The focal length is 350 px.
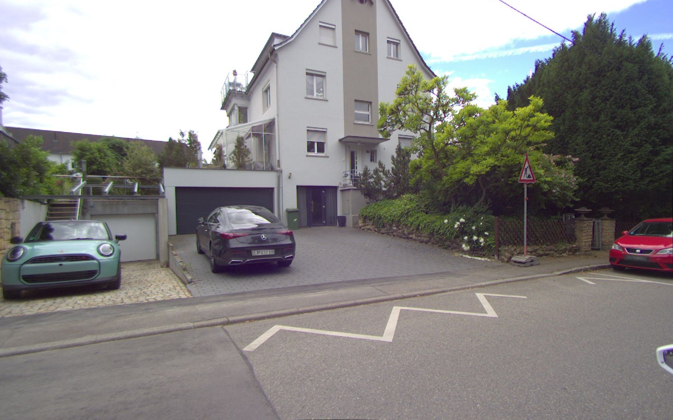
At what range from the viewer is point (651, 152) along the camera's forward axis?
1212cm

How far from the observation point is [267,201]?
57.5ft

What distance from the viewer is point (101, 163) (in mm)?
32729

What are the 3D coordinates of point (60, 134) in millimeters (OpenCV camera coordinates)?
(-37423, -10115, 46430)

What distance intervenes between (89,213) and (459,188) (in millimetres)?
15591

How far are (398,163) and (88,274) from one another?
43.9 ft

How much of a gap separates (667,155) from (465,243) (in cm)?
818

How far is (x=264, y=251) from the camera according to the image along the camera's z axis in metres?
7.35

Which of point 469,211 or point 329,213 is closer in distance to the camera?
point 469,211

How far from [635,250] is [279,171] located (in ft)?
45.9

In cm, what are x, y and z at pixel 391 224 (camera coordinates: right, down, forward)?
(224, 48, 1471)

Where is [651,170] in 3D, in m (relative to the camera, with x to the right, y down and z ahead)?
(10.91, -1.41, 12.06)

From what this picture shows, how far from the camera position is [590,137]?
12.6 meters

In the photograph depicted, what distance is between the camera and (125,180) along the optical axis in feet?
53.3

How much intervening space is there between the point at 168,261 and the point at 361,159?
11760mm

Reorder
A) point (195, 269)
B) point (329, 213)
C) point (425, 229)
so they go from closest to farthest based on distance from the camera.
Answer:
1. point (195, 269)
2. point (425, 229)
3. point (329, 213)

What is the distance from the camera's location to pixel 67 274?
6.00 metres

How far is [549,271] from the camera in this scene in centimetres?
842

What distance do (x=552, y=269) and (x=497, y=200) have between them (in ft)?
15.1

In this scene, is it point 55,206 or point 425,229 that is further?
point 55,206

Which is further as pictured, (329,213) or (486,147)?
(329,213)

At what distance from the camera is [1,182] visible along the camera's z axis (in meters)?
9.01

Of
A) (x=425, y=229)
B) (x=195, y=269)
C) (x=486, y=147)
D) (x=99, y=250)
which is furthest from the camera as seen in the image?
(x=425, y=229)
